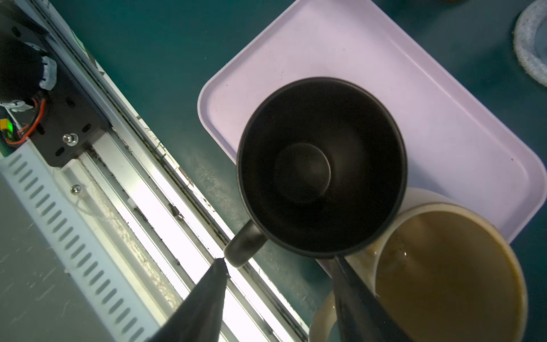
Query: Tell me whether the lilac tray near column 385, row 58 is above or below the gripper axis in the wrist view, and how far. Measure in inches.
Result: up 3.3 inches
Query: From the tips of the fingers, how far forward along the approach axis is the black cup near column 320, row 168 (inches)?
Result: 4.1 inches
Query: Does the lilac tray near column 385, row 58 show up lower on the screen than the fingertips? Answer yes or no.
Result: no
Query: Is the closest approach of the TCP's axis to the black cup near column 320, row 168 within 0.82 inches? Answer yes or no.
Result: no
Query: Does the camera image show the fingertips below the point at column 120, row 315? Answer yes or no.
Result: no
